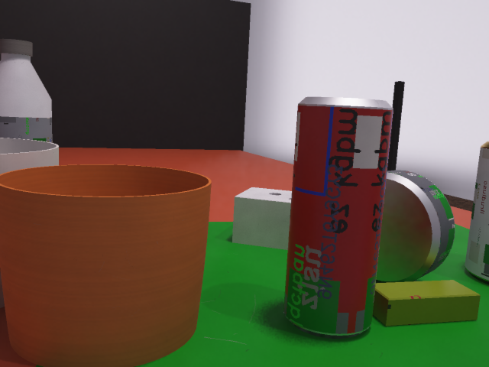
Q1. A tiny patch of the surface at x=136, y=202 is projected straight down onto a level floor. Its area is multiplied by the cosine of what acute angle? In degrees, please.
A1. 89

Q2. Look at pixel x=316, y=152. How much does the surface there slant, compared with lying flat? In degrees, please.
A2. 90

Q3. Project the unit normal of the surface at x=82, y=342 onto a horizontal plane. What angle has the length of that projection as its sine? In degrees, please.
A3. 85

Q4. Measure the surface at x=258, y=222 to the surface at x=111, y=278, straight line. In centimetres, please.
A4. 23

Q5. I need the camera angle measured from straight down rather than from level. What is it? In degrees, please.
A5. 81

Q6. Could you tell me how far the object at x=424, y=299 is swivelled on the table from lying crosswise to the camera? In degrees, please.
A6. 14

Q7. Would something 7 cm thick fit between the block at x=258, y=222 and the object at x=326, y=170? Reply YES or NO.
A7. YES

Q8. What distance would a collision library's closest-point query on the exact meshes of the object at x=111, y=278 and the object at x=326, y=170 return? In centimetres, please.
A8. 5

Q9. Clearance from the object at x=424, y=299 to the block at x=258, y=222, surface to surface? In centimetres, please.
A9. 12

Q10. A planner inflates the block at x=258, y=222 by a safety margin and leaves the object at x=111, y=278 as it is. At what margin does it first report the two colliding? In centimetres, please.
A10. 13

